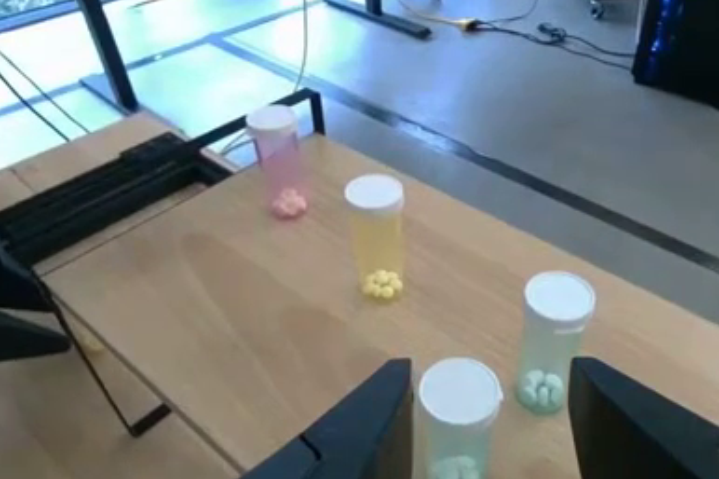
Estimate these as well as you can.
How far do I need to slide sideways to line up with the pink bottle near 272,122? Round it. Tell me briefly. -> Something like 0.10 m to the left.
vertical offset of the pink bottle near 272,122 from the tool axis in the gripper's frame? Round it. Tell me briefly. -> Around 0.02 m up, I think.
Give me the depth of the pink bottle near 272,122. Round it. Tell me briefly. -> 0.32 m, roughly.
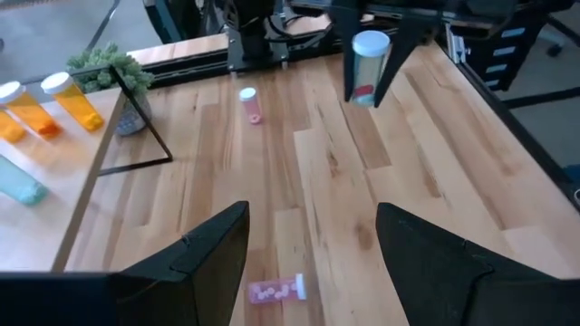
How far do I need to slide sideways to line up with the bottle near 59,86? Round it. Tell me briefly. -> Something like 0.24 m to the left.
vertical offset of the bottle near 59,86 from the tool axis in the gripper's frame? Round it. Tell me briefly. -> Around 0.03 m up, I think.
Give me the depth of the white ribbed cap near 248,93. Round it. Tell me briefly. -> 0.47 m, roughly.
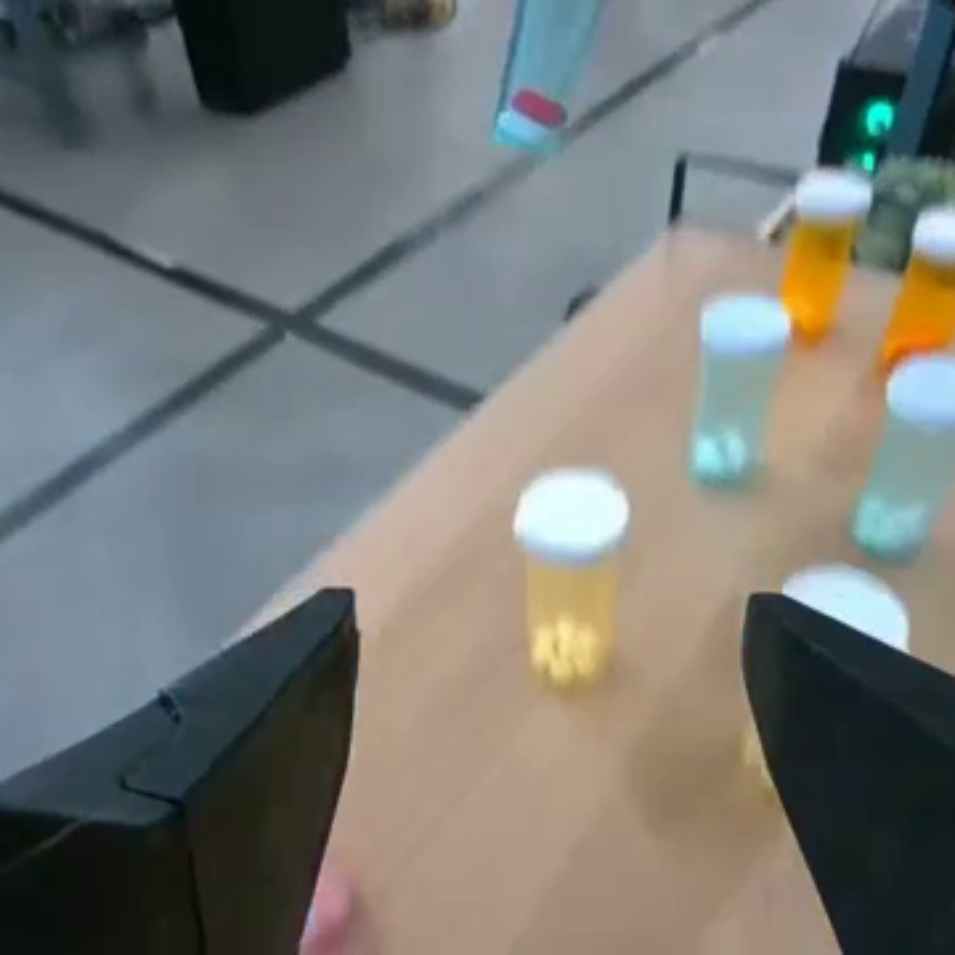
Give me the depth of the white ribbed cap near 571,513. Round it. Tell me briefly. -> 0.21 m, roughly.
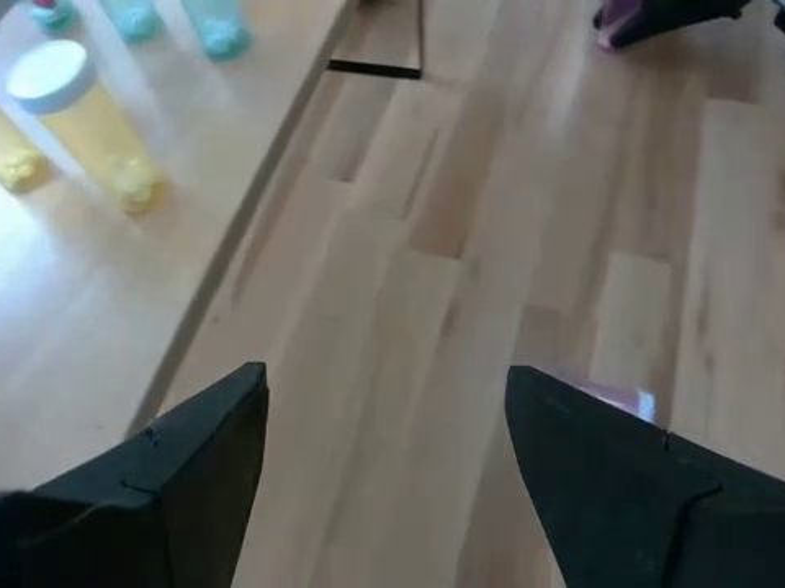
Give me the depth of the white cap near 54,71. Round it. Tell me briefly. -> 0.16 m, roughly.
